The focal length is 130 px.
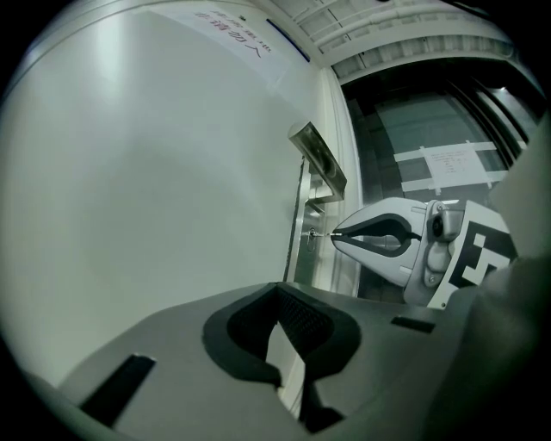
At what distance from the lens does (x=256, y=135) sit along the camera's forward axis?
148 millimetres

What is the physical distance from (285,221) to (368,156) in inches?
23.86

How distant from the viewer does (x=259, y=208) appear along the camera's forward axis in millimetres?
146

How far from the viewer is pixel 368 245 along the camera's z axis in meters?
0.13

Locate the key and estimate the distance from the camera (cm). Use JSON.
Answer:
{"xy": [318, 234], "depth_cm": 21.3}

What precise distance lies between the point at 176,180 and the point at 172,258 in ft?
0.20

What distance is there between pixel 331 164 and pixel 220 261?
0.504 feet

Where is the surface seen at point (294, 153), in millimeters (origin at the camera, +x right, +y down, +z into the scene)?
(33, -109, 202)

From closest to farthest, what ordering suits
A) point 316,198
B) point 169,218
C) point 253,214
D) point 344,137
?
point 169,218 → point 253,214 → point 316,198 → point 344,137

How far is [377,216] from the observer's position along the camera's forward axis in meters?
0.13

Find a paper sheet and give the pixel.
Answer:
[448,165]

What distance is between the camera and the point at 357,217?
0.15m

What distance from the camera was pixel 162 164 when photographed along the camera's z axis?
0.08m

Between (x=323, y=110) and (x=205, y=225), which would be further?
(x=323, y=110)

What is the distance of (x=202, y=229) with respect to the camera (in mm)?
102

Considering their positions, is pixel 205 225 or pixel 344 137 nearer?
pixel 205 225

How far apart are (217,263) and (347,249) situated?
0.480 feet

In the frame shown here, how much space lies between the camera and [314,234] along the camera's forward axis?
0.20 metres

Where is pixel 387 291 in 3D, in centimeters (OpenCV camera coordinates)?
(43.8, 28.3, 37.2)
